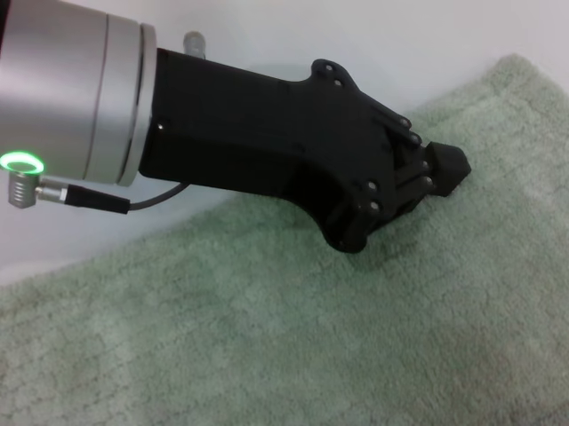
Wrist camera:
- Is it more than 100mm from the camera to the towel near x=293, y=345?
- yes
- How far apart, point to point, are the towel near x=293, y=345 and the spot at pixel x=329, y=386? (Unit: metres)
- 0.020m
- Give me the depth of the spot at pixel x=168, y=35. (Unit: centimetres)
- 30.8cm
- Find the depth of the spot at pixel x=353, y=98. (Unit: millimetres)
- 215mm
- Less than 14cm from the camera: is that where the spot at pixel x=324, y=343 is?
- no
